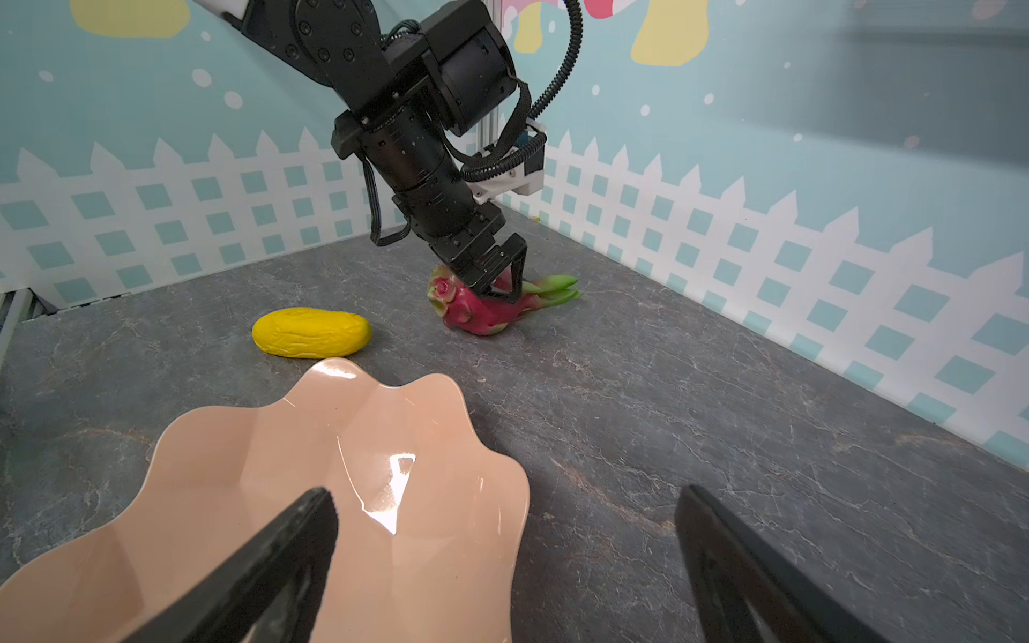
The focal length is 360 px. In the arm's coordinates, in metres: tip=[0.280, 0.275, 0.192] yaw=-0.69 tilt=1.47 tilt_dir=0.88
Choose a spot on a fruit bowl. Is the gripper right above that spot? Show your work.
Fruit bowl: pixel (430, 496)
Spot straight below the gripper: below the image
Offset right in the image ≈ -0.043 m
Offset up in the image ≈ 0.098 m
Image right, in the arm's axes = (cos(yaw), sin(yaw)) = (cos(-0.69), sin(-0.69)) = (0.771, -0.637)
Image up, in the arm's axes = (-sin(yaw), cos(yaw)) = (0.637, 0.771)
Move = offset right × image right + offset up × image up = -0.043 × (0.771, -0.637) + 0.098 × (0.637, 0.771) = (0.029, 0.103) m
Target = tip + move = (0.280, 0.275) + (0.029, 0.103) = (0.309, 0.378) m
Distance to move = √(0.029² + 0.103²) = 0.107 m
Lined up (within 0.02 m)? 0.107 ≥ 0.02, so no
